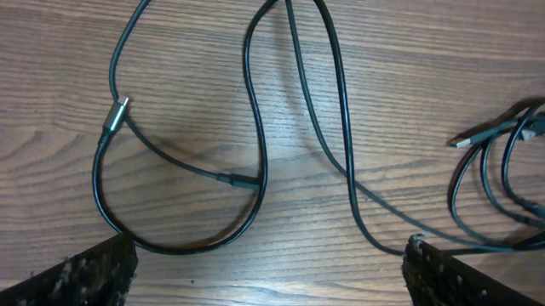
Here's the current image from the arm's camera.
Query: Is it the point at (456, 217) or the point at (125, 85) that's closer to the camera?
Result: the point at (125, 85)
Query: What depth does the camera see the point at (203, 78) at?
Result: approximately 22.5 centimetres
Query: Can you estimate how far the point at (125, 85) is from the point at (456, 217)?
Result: approximately 31.5 centimetres
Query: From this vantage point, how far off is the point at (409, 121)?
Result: approximately 24.7 centimetres
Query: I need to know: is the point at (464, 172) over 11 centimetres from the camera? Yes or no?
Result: yes
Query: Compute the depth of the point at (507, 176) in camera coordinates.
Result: approximately 26.3 centimetres
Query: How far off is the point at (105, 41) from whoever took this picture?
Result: approximately 21.5 centimetres
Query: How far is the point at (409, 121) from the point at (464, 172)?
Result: approximately 7.5 centimetres
